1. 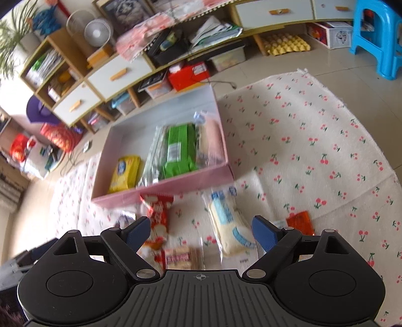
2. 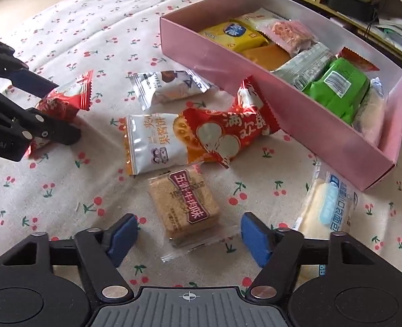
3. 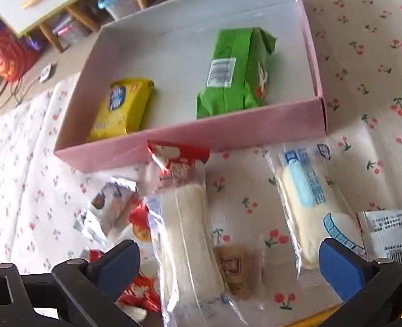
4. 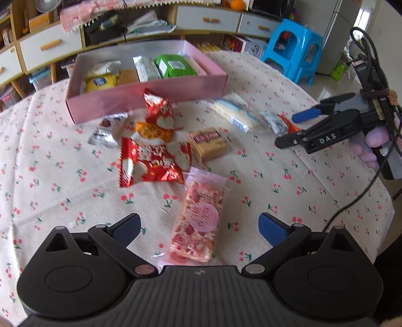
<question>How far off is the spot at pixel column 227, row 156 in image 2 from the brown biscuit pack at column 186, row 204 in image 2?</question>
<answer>Roughly 0.055 metres</answer>
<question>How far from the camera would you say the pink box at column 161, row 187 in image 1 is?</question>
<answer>Roughly 0.264 metres</answer>
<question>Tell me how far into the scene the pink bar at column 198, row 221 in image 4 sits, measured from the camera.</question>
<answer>Roughly 0.152 metres</answer>
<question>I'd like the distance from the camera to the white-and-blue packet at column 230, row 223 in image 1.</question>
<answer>Roughly 0.215 metres</answer>
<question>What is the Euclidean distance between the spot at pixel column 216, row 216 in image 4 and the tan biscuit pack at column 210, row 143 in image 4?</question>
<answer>Roughly 0.089 metres</answer>
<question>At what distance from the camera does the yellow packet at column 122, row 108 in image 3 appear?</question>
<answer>Roughly 0.320 metres</answer>
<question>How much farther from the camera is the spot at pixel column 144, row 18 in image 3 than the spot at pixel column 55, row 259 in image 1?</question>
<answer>0.329 metres</answer>
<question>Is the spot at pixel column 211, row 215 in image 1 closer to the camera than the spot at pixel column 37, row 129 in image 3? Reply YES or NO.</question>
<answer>YES</answer>
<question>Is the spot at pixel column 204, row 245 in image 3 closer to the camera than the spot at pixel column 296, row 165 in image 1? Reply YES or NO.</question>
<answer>YES</answer>
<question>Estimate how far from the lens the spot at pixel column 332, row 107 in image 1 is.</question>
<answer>Roughly 0.248 metres</answer>
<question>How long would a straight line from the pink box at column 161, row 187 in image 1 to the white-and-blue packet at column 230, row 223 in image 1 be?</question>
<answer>Roughly 0.111 metres</answer>
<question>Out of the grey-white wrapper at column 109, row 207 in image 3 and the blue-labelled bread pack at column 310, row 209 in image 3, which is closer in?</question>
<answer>The blue-labelled bread pack</answer>
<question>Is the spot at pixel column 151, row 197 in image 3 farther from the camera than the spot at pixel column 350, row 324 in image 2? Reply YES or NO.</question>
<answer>YES</answer>
